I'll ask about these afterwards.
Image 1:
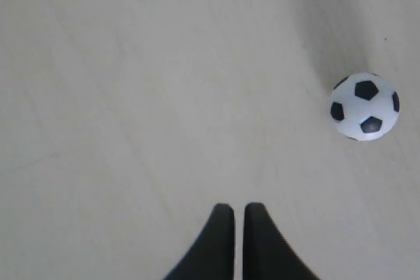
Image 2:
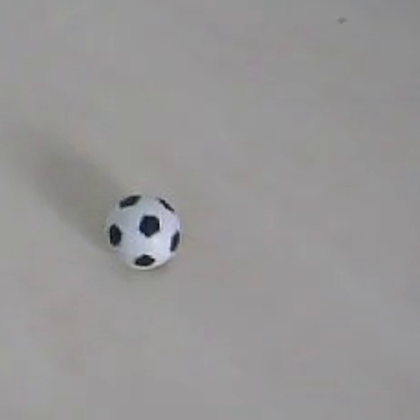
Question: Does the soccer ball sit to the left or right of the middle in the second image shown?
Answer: left

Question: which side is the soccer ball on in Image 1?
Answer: right

